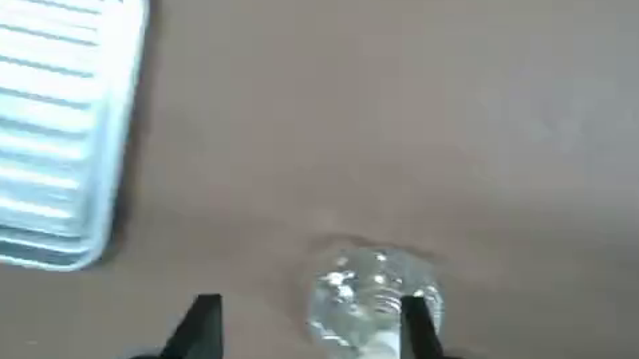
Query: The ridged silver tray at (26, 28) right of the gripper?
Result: No
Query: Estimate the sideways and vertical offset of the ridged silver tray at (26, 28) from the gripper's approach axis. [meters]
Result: Left: 0.192 meters; up: 0.104 meters
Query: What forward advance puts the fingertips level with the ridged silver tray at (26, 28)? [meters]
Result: 0.179 meters
